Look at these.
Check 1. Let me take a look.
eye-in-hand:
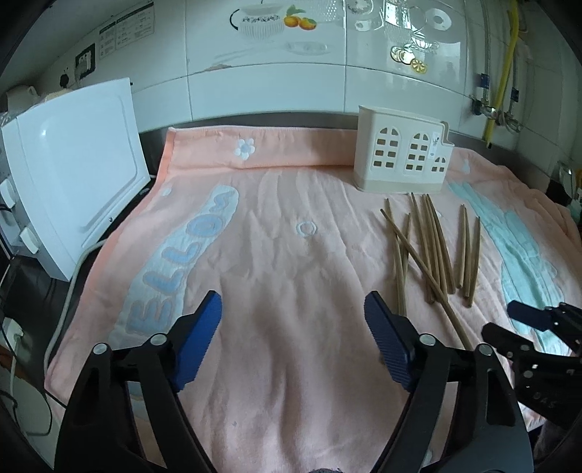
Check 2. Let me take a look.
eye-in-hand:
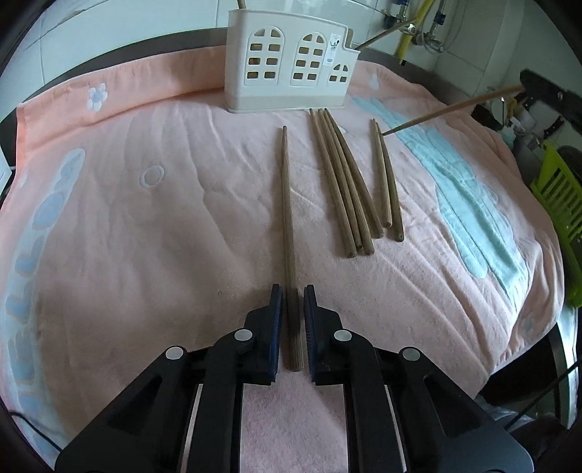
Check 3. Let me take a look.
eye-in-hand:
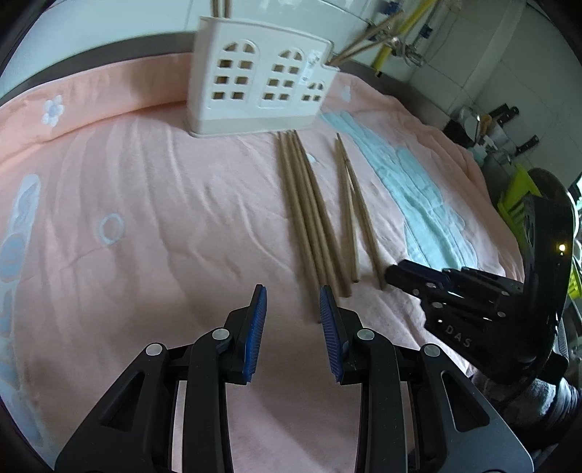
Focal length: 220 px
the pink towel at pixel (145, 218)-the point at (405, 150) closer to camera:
the pink towel at pixel (145, 218)
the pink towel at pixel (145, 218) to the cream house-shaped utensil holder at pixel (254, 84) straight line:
17.9 cm
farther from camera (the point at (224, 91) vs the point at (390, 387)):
the point at (224, 91)
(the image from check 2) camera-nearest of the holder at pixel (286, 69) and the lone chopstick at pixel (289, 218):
the lone chopstick
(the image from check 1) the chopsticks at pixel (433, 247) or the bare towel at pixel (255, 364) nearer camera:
the bare towel
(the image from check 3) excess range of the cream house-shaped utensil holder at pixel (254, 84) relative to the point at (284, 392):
9.0 cm
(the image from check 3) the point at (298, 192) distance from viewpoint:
22.1 cm
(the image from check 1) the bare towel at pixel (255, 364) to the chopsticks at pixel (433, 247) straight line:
24.7 cm
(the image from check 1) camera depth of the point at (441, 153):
32.5 cm
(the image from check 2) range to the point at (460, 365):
10.7 cm
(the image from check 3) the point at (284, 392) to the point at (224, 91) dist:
27.4 cm
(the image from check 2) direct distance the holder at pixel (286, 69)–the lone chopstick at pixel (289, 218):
21.0 cm
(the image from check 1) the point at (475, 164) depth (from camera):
44.0 cm
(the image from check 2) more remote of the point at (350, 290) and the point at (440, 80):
the point at (440, 80)
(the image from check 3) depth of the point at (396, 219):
25.1 cm
